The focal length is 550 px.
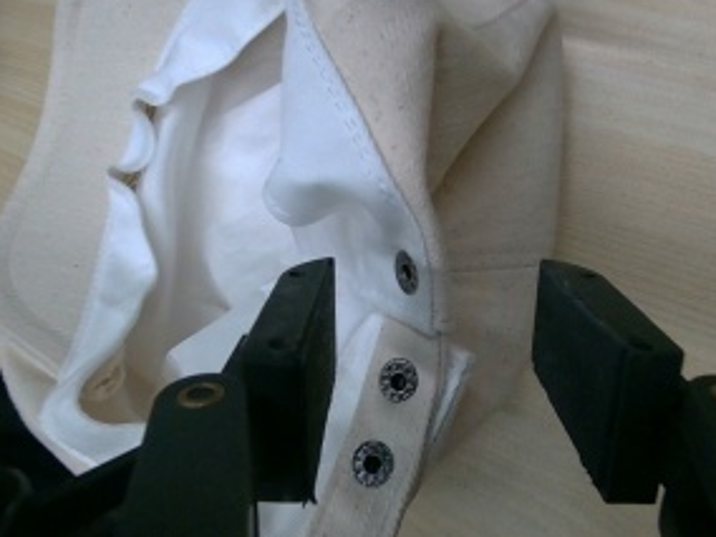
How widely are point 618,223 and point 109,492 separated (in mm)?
152

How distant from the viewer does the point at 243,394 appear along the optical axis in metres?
0.07

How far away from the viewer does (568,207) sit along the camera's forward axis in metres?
0.17

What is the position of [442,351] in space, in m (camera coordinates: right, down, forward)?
(0.018, 0.017, 0.113)

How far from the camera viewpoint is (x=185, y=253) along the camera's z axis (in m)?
0.24

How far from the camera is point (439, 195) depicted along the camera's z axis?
14.5cm

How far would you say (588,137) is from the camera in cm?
16.9

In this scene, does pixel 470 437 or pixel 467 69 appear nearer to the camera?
pixel 467 69

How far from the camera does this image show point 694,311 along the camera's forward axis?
0.15m

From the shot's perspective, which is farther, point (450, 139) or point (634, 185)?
point (634, 185)

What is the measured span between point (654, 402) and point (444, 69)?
0.07 m

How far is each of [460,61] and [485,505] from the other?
0.14 meters

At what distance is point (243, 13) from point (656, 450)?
0.604 ft

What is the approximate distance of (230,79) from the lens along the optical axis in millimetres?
222

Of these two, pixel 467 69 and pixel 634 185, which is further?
pixel 634 185

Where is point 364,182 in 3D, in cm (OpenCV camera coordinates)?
(0.1, -1.5, 9.3)

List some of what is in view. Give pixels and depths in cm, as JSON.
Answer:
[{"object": "dark metal snaps", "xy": [399, 379], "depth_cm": 10.9}]

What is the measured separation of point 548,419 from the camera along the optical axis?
169 mm
